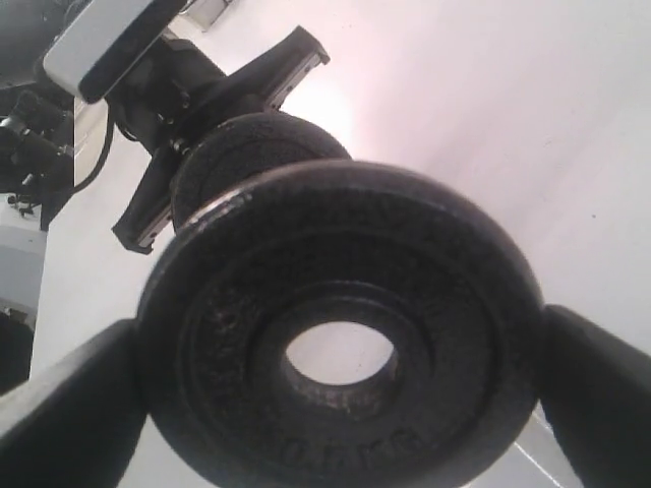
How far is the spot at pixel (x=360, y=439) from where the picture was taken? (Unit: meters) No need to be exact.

0.10 meters.

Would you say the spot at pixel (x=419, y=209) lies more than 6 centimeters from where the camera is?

Yes.

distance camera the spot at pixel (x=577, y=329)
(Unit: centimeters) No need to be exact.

9 centimeters.

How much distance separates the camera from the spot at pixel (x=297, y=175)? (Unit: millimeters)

90 millimeters.

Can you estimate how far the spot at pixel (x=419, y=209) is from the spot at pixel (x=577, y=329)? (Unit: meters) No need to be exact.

0.04 meters.

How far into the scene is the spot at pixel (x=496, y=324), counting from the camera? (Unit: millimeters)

95 millimeters.

